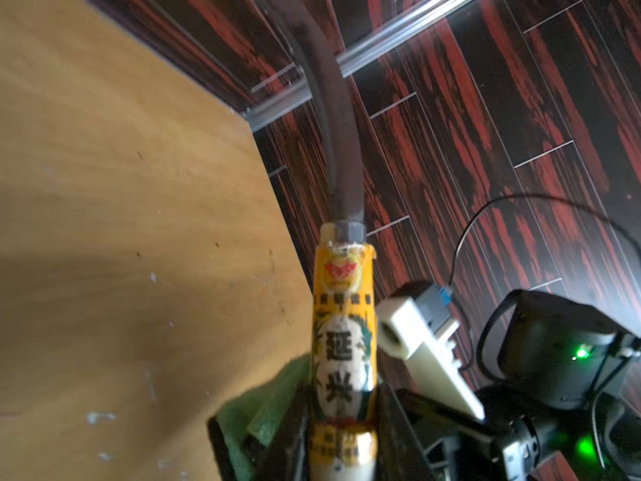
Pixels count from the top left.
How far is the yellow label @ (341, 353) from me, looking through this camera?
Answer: approximately 66 mm
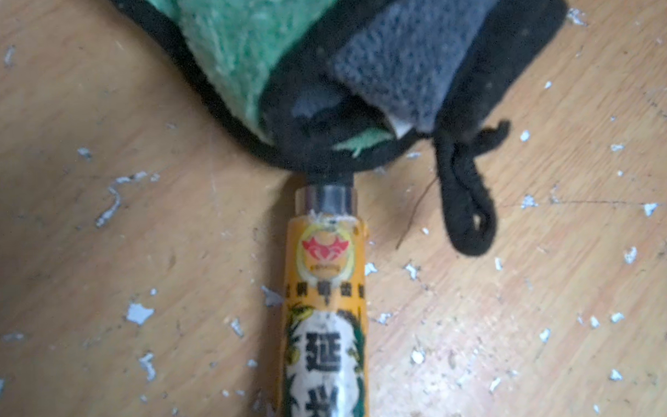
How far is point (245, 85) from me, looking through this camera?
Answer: approximately 80 mm
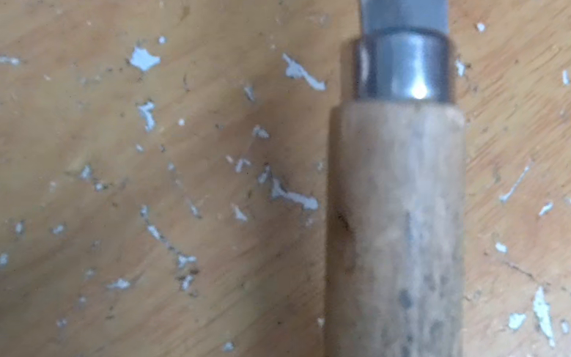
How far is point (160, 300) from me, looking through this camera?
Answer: approximately 116 mm
